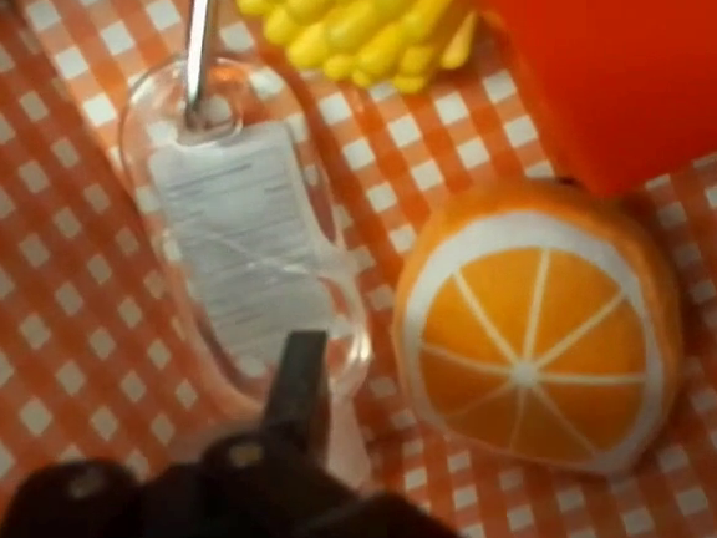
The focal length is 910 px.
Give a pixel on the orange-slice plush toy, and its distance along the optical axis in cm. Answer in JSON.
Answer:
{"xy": [530, 335], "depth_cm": 16.8}

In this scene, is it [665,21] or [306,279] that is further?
[306,279]

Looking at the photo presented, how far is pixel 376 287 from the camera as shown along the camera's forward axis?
20.4cm

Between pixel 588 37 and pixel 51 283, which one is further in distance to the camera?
pixel 51 283

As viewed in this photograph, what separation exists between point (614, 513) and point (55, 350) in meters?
0.111

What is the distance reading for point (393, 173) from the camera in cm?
19.4

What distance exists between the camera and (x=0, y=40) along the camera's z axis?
0.182 meters

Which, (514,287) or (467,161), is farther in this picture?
(467,161)

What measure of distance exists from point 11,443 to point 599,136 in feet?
0.357

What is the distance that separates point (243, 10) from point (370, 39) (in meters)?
0.026

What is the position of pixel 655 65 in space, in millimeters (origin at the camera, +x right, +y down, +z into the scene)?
(46, -31, 139)

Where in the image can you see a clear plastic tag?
[244,235]

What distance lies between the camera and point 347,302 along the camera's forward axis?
19.6 cm

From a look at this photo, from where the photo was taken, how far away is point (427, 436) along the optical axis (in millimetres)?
218

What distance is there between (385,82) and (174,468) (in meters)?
0.095

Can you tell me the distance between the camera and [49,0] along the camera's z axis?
18.5cm

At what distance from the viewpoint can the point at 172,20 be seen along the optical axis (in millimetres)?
185

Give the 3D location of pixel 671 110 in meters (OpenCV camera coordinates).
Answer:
(0.049, -0.025, 0.142)

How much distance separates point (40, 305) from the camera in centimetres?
16.9
